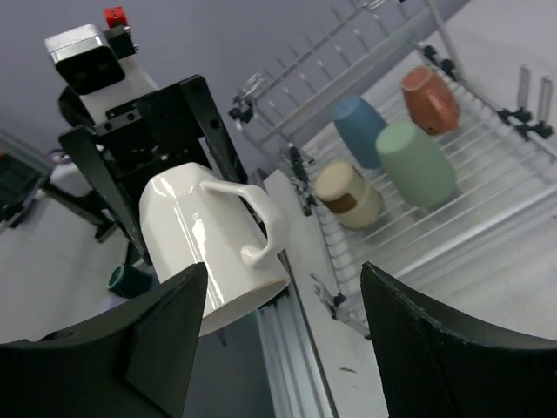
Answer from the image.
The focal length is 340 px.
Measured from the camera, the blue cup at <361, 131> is 517 mm away.
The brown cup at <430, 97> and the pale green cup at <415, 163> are 120 mm apart.
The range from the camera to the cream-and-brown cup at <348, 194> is 470 mm.
